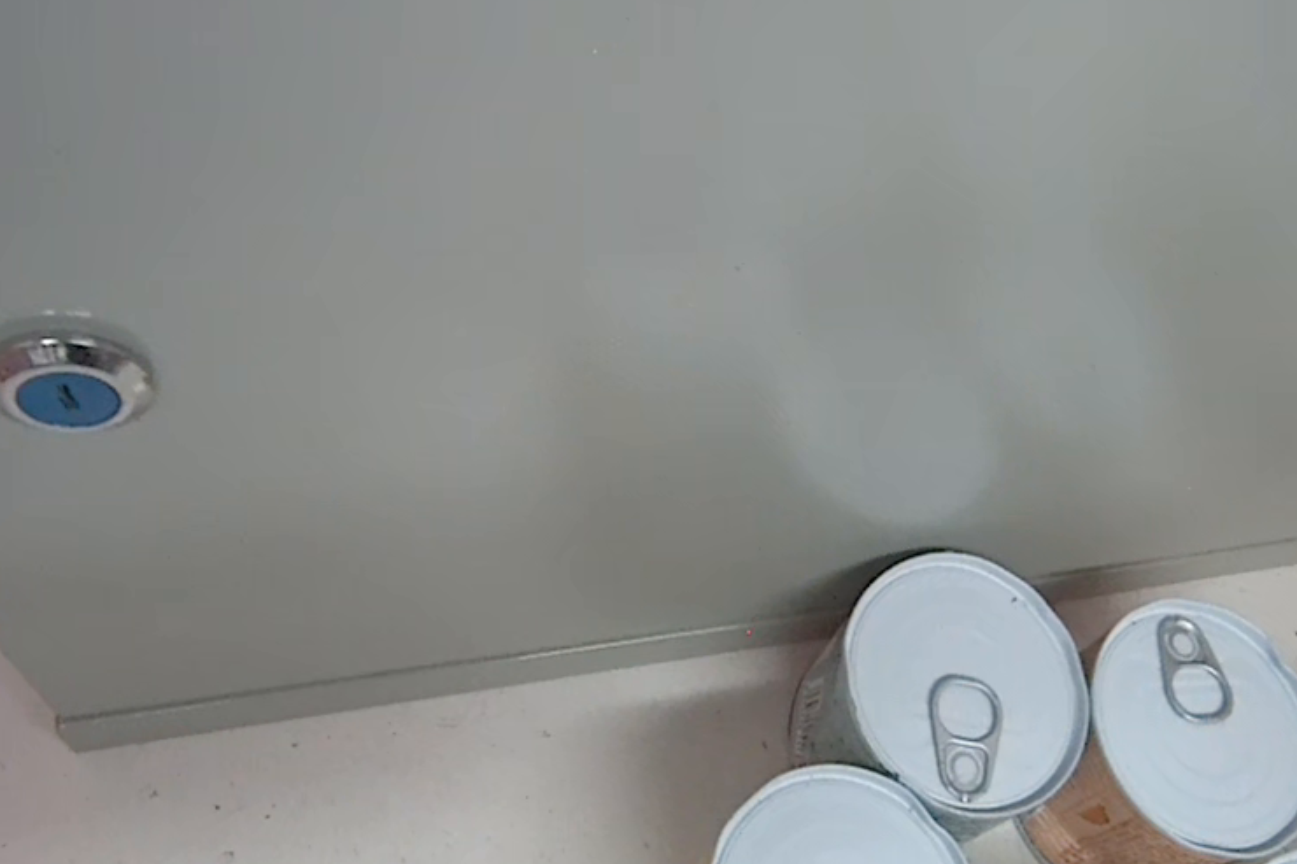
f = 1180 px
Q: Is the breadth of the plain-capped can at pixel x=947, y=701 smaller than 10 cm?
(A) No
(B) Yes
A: (B)
